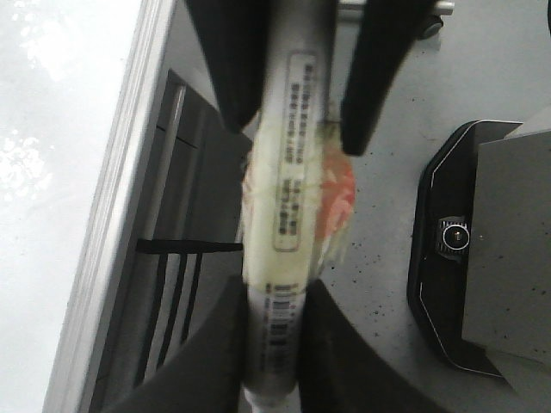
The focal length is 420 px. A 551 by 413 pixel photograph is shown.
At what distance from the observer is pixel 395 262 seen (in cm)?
99.5

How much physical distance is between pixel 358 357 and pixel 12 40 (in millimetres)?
244

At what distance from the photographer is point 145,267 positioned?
37.5 centimetres

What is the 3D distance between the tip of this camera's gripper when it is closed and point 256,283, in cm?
2.1

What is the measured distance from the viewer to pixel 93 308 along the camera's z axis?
254 millimetres

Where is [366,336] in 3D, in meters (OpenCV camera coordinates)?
(0.208, 0.341, 0.984)

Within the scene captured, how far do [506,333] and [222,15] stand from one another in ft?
2.306

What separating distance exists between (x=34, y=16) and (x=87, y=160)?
0.082 m

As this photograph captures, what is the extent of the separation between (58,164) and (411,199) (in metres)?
0.889

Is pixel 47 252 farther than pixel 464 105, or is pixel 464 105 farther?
pixel 464 105

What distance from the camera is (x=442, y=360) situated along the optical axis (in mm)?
892

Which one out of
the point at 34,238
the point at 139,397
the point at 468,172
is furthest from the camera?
the point at 468,172

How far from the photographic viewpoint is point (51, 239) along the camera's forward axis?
244mm

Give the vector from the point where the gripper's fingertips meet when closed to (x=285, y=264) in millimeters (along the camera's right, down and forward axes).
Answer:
(3, -16, -20)

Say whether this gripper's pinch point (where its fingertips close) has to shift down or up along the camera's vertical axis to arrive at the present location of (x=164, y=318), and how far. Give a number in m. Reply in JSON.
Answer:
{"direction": "down", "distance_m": 0.093}

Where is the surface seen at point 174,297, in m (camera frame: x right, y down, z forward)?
(-0.102, 0.109, 0.428)

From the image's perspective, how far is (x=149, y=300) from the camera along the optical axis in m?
0.386

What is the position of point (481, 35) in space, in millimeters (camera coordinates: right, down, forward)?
(500, -374, 1044)

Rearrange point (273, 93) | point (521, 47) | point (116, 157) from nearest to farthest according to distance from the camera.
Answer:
point (273, 93) < point (116, 157) < point (521, 47)

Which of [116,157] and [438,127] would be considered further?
[438,127]

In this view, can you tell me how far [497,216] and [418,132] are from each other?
1.215ft

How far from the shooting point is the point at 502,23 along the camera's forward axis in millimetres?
1039

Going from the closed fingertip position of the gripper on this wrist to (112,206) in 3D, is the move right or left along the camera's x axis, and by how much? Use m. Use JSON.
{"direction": "left", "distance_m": 0.099}

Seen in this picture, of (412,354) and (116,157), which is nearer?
(116,157)

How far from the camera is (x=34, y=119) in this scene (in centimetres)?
23.7

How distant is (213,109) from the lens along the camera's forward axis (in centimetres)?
46.6

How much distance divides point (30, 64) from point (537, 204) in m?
0.635
